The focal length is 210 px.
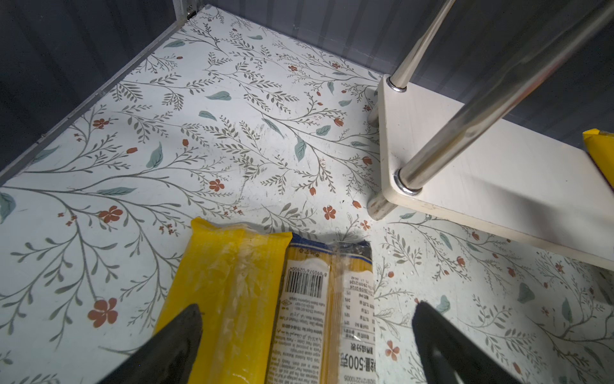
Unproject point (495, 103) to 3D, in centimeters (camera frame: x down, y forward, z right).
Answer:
(-5.2, 13.4, 11.8)

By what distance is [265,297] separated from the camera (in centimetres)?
16.9

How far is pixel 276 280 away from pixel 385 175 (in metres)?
0.141

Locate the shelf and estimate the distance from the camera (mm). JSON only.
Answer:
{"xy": [465, 173], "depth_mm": 246}

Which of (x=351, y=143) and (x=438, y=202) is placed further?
(x=351, y=143)

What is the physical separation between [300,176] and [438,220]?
19.4 centimetres

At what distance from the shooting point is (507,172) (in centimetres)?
26.9

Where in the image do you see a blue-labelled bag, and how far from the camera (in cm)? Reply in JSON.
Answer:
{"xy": [324, 298], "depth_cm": 18.1}

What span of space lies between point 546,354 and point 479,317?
0.267 feet

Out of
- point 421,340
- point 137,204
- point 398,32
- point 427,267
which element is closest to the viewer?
point 421,340

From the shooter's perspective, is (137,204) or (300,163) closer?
(137,204)

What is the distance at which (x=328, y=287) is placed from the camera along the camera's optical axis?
0.186 metres

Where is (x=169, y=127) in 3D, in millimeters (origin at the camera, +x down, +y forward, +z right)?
(-70, 250, -160)

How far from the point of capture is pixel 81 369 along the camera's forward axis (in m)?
0.143

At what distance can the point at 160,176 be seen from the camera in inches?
8.66

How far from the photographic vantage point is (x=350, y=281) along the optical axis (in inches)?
7.49

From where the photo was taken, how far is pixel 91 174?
0.668 feet

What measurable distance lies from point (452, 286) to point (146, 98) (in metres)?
0.416

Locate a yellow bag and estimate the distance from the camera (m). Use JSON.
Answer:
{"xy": [232, 283], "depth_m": 0.166}

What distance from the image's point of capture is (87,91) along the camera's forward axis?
293 millimetres
